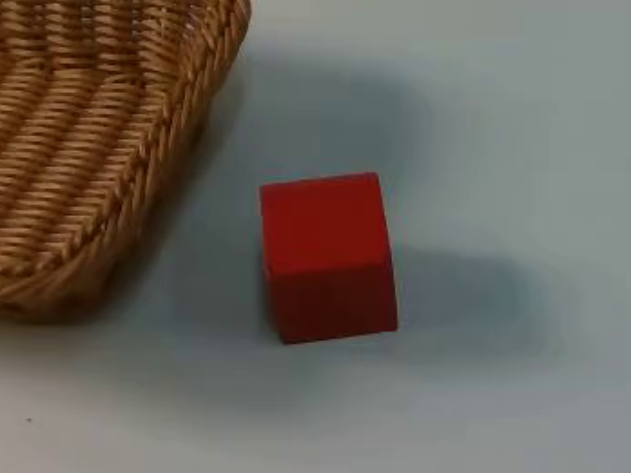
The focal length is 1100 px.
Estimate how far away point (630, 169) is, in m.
0.516
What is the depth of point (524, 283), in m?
0.475
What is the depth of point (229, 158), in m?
0.528
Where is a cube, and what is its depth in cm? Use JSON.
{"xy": [330, 256], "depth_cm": 42.6}
